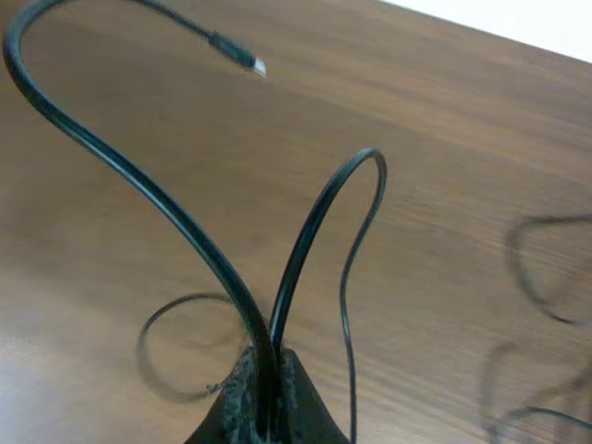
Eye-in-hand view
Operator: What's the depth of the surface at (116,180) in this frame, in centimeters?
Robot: 39.4
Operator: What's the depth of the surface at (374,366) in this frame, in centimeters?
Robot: 37.0
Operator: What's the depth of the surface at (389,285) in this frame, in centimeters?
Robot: 39.0
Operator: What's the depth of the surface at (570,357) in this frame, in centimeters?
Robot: 38.6
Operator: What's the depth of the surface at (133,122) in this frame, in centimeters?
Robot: 41.1
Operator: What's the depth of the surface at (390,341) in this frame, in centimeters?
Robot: 37.7
